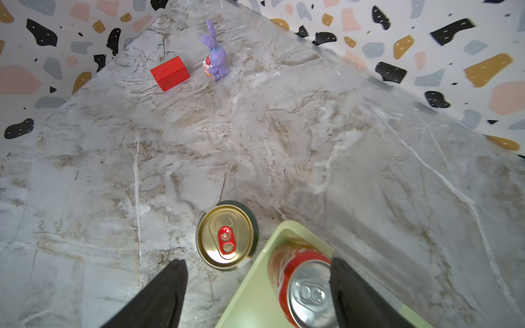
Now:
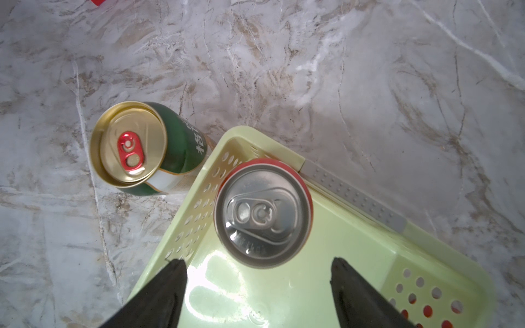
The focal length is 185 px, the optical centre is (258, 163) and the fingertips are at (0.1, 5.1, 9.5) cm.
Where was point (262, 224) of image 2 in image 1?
[317, 303]
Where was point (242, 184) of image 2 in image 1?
[302, 271]
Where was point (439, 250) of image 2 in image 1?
[418, 322]
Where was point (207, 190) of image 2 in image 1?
[263, 266]
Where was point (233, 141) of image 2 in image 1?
[284, 231]
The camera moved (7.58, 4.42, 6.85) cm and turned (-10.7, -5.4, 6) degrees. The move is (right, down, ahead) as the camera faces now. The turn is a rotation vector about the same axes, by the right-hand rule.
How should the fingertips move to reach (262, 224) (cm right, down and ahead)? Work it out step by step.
Match in image 1: (317, 303)
Lens distortion: small
With the camera's turn undone = (317, 303) rotated by (10.7, 5.4, -6) degrees = (341, 252)
Parallax in x = 341 - 262 = 79 px
Pixels from centre = 341 - 258 = 83 px
Depth = (focal length * move right - pixels from centre * move ahead) / parallax = (185 * 7.58 - 83 * 6.85) / 79 = (1402.3 - 568.55) / 79 = 833.75 / 79 = 10.6 cm
Right of the camera: about 0.2 cm
Down from the camera: about 3.3 cm
From the fingertips = (right, down, depth) - fingertips = (0.2, 3.3, 10.6) - (0.1, 5.1, 9.5) = (0.1, -1.8, 1.1) cm
Is that point where the fingertips would close? no
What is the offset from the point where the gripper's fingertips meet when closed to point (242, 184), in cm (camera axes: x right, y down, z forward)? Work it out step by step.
Match in image 1: (302, 271)
Lens distortion: small
With the camera's turn undone = (302, 271) rotated by (10.7, 5.4, -6) degrees = (325, 226)
Parallax in x = 325 - 242 = 83 px
Pixels from centre = 325 - 258 = 67 px
Depth = (focal length * move right - pixels from centre * move ahead) / parallax = (185 * 7.58 - 67 * 6.85) / 83 = (1402.3 - 458.95) / 83 = 943.35 / 83 = 11.4 cm
Right of the camera = (x - centre x) * depth / focal length = (242 - 258) * 11.4 / 185 = -1.0 cm
Down from the camera = (y - centre y) * depth / focal length = (184 - 163) * 11.4 / 185 = 1.3 cm
From the fingertips = (right, down, depth) - fingertips = (-1.0, 1.3, 11.4) - (0.1, 5.1, 9.5) = (-1.1, -3.8, 1.9) cm
Is that point where the fingertips would close? no
